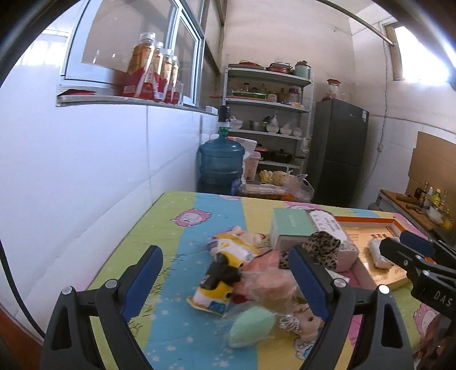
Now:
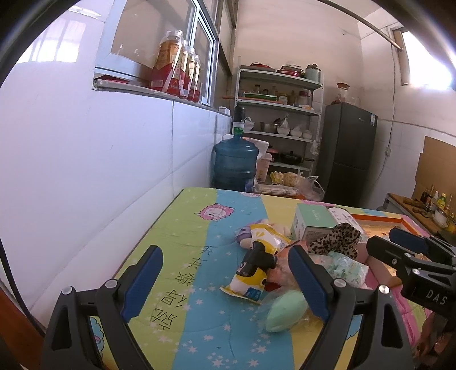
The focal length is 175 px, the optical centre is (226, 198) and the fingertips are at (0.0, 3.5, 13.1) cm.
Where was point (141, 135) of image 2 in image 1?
[111, 144]
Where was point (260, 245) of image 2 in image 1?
[223, 257]
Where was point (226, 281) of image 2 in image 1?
[192, 292]
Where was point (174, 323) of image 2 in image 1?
[140, 332]
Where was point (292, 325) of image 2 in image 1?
[255, 343]
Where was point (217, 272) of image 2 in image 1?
[185, 282]
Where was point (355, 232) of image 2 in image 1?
[334, 241]
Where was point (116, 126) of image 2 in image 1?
[83, 138]
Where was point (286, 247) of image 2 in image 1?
[256, 258]
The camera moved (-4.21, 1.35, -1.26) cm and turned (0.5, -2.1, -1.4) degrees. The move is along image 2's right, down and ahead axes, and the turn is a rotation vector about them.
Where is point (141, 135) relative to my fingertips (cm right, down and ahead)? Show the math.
Match in image 1: (111, 144)
Lens distortion: too large to triangulate
Estimated depth ≈ 27.2 cm
Right of the camera ≈ -15.2 cm
Down from the camera ≈ -11.3 cm
From the fingertips = (right, down, depth) − fingertips = (-15.2, -11.3, 27.2) − (0.0, 3.5, 13.1) = (-15.2, -14.8, 14.1) cm
Between the fingers? no
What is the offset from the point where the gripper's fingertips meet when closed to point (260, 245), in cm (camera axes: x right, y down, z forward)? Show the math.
Match in image 1: (223, 257)
Lens distortion: small
Without the rotation = (223, 257) rotated by (-0.5, 2.1, 1.4) degrees = (228, 259)
Disparity in x = 228 − 260 = -32 px
Pixels from centre = 228 − 226 = 2 px
Depth = (focal length × move right − pixels from centre × move ahead) / disparity = (175 × (-4.21) − 2 × (-1.26)) / (-32) = (-736.75 − (-2.52)) / (-32) = -734.23 / (-32) = 22.9 cm
Right of the camera ≈ 4.6 cm
Down from the camera ≈ 6.3 cm
From the fingertips = (right, down, depth) − fingertips = (4.6, 6.3, 22.9) − (0.0, 3.5, 13.1) = (4.6, 2.8, 9.8) cm
Between the fingers? no
